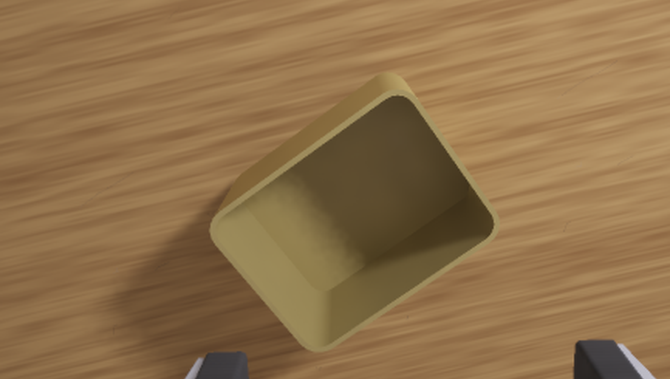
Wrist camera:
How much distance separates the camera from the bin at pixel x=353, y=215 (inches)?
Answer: The bin at pixel x=353, y=215 appears at a camera distance of 13.3 in.
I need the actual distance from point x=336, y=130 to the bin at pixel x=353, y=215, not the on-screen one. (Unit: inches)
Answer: The 3D distance between point x=336, y=130 and the bin at pixel x=353, y=215 comes to 3.2 in.
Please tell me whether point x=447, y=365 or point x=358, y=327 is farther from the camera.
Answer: Of point x=447, y=365 and point x=358, y=327, the one farther from the camera is point x=447, y=365.
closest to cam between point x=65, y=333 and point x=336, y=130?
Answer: Of point x=65, y=333 and point x=336, y=130, nearest the camera position is point x=336, y=130.
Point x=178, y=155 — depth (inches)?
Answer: Point x=178, y=155 lies at roughly 13.1 in from the camera.
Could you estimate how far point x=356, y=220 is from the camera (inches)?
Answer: In this image, the depth of point x=356, y=220 is roughly 13.3 in.
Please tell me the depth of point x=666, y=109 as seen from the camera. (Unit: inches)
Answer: In camera coordinates, point x=666, y=109 has a depth of 12.7 in.
